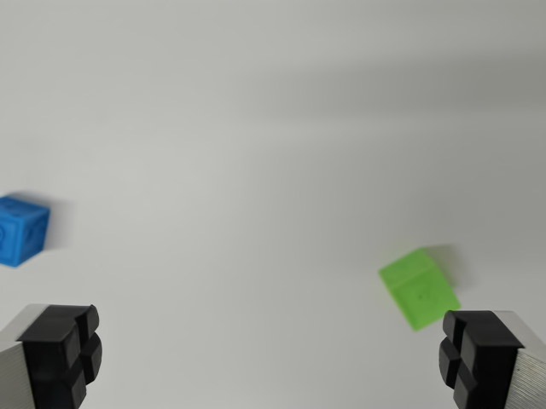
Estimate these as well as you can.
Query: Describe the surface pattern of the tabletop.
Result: plain, with soft shadows
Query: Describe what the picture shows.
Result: A blue block at the left edge and a light green block at the lower right rest on a plain pale grey surface, with two black gripper fingers in the bottom corners.
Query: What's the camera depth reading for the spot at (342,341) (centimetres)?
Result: 50.2
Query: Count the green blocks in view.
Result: one
